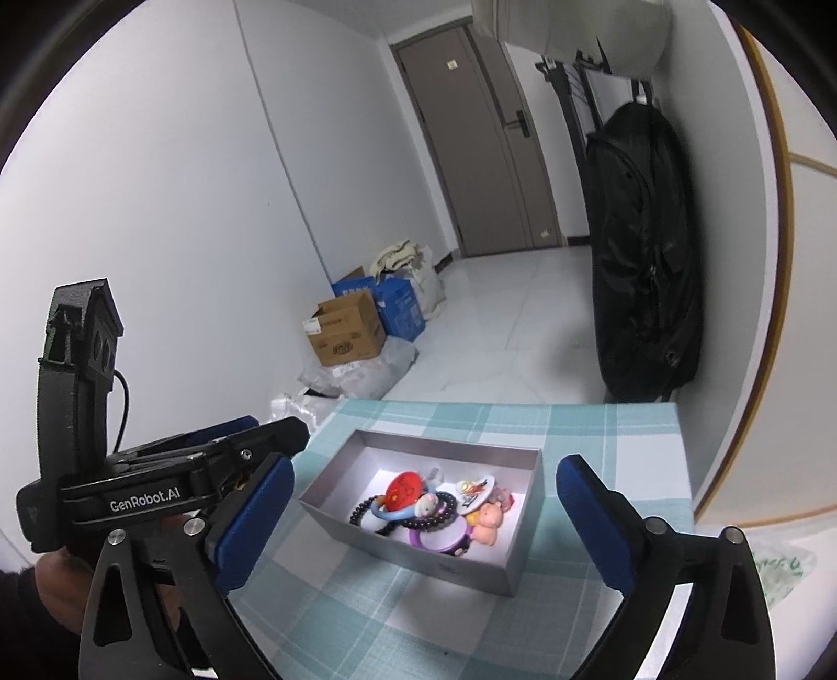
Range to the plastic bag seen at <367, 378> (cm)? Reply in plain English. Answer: Along the camera's viewing axis, the plastic bag seen at <367, 378> is 116.9 cm out.
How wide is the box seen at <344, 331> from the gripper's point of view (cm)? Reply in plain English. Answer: The physical width of the box seen at <344, 331> comes out to 29.3 cm.
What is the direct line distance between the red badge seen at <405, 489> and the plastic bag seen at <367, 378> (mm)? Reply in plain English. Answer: The red badge seen at <405, 489> and the plastic bag seen at <367, 378> are 928 mm apart.
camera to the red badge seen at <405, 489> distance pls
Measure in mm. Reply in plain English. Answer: Along the camera's viewing axis, the red badge seen at <405, 489> is 263 mm out.
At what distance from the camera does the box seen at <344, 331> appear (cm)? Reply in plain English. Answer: The box seen at <344, 331> is at a depth of 120.1 cm.
